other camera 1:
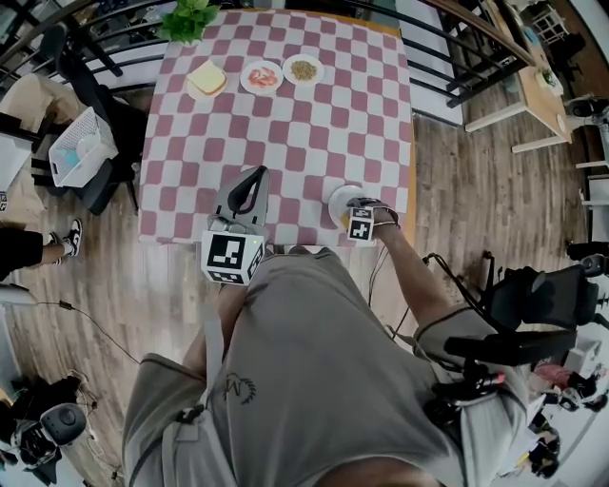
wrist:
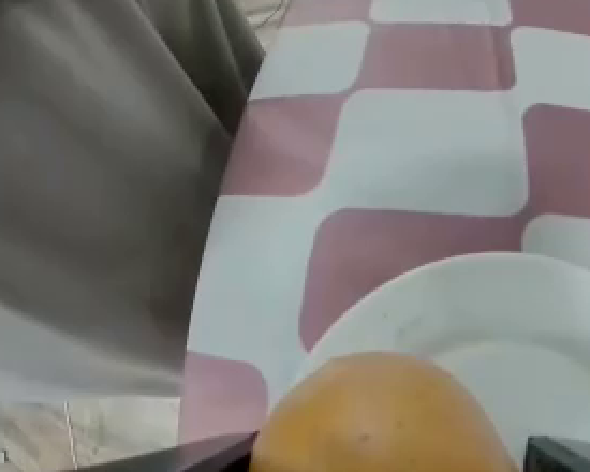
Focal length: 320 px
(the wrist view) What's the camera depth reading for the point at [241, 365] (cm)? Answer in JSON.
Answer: {"estimate_cm": 13.2}
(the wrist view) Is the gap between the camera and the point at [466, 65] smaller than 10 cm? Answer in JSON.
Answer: {"estimate": false}
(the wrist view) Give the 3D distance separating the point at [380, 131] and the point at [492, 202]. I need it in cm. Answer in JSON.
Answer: {"estimate_cm": 6.4}
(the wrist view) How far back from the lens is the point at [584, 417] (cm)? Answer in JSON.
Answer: {"estimate_cm": 7.2}
